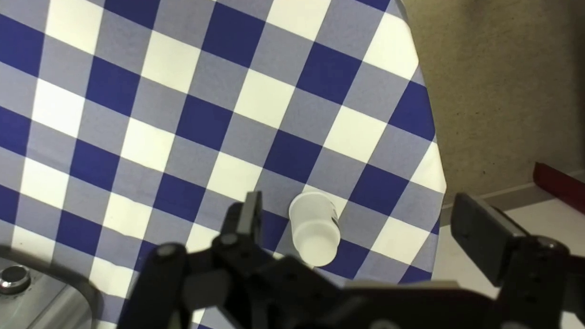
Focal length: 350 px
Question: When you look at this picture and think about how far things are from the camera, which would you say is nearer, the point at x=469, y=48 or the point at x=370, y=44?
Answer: Going with the point at x=370, y=44.

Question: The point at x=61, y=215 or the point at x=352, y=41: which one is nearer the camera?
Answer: The point at x=352, y=41 is closer to the camera.

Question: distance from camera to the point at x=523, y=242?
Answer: 118 millimetres.

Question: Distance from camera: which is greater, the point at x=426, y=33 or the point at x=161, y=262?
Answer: The point at x=426, y=33 is the more distant one.

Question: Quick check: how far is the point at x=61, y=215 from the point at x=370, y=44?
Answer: It comes to 348 millimetres.

